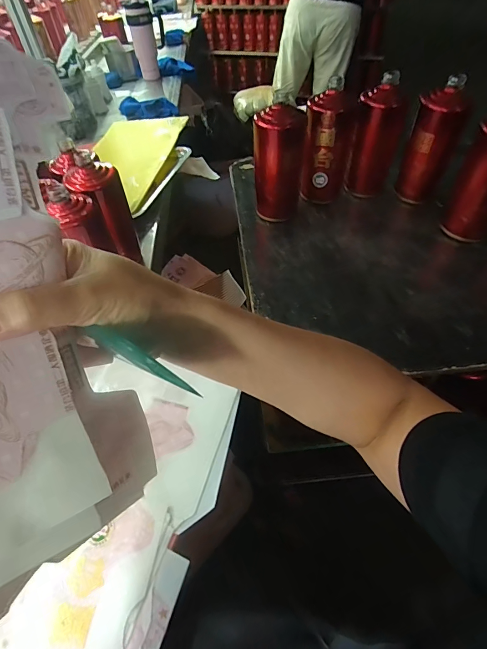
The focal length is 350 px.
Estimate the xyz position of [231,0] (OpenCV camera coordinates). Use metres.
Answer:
(-0.058, -1.625, 1.754)

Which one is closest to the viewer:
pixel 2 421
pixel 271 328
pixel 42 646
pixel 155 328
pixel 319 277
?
pixel 2 421

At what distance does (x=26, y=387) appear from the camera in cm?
18.7

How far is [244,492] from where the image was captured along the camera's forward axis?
2.608 ft

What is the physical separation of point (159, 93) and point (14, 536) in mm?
1449

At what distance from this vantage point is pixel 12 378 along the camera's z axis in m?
0.183

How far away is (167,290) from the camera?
0.749 ft

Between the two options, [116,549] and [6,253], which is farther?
[116,549]

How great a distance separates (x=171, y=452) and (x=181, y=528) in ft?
0.270

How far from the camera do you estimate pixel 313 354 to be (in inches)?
11.35

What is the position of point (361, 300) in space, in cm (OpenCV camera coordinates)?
(16.9, -3.5, 50.3)

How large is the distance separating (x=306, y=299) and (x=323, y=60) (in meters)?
1.758

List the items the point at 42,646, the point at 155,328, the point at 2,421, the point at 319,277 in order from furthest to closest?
the point at 319,277
the point at 42,646
the point at 155,328
the point at 2,421

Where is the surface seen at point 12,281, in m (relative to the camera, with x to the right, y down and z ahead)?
(-0.121, -0.023, 0.184)

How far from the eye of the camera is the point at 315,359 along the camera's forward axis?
287 mm

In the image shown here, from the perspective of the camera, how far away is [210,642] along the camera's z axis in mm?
399

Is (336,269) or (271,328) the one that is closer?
(271,328)

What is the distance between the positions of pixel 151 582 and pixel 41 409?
24.7 cm

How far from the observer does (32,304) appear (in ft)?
0.575

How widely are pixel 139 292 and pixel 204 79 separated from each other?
249.4 centimetres

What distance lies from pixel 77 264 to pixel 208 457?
28.4 cm

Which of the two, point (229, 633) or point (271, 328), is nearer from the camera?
point (271, 328)

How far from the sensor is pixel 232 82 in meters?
2.158
